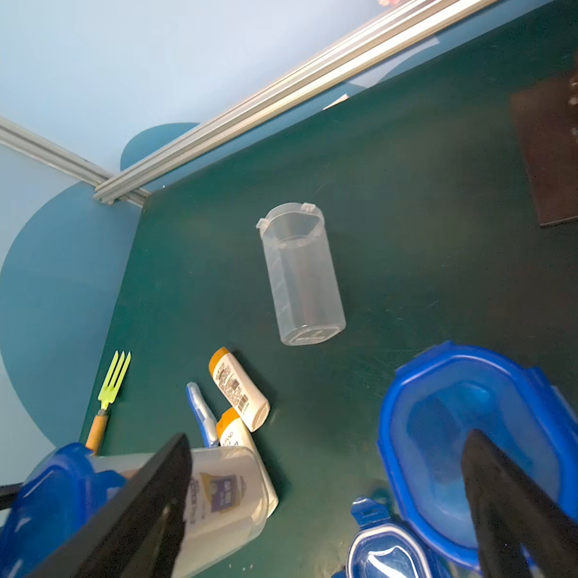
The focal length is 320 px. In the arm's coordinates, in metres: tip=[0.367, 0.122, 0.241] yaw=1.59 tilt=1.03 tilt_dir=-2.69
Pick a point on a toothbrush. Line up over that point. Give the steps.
Toothbrush: pixel (201, 412)
Going straight down, the gripper lands at: (423, 445)
Offset right in the picture ≈ -0.356 m
Offset up in the picture ≈ 0.024 m
Picture right, in the arm's axes = (cos(yaw), sin(yaw)) = (cos(1.59), sin(1.59)) = (-0.019, 1.000)
Picture up, in the arm's axes = (-sin(yaw), cos(yaw)) = (-1.000, -0.019)
Move = offset right * picture right + offset up * picture up = -0.356 * (-0.019, 1.000) + 0.024 * (-1.000, -0.019) = (-0.017, -0.356) m
New position = tip + move = (0.367, 0.122) + (-0.017, -0.356) = (0.350, -0.234) m
Length of the move = sqrt((-0.017)^2 + (-0.356)^2) = 0.356 m
Lined up to begin with (within 0.02 m)? 0.356 >= 0.02, so no
